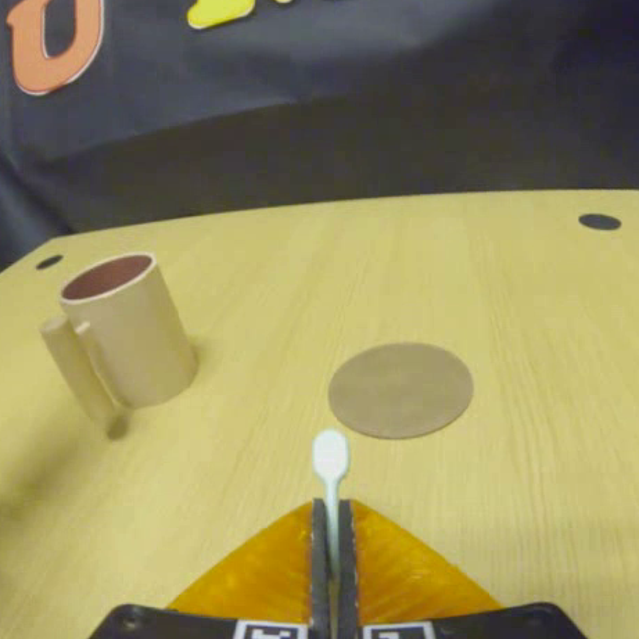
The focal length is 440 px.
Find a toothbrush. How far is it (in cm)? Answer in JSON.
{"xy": [330, 476], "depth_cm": 14.2}
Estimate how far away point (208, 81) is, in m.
0.583
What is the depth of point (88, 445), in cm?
26.8
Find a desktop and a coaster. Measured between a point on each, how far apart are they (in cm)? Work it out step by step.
Desktop: pixel (627, 420), depth ≈ 21.5 cm
Coaster: pixel (401, 390), depth ≈ 28.0 cm
Offset in the image plane ≈ 13.2 cm
Depth offset = 28.0 - 21.5 = 6.5 cm
Distance = √(offset in the image plane² + depth offset²) = √(13.2² + 6.5²) = 14.7 cm
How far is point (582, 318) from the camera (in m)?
0.313
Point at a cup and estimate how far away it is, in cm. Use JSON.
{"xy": [129, 331], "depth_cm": 27.0}
